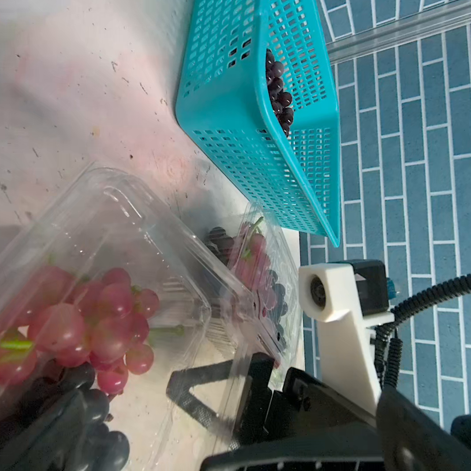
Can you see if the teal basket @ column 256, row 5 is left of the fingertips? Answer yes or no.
No
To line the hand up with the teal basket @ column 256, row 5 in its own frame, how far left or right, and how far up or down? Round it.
Right 1 in and up 5 in
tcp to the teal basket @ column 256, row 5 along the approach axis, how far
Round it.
About 8 in
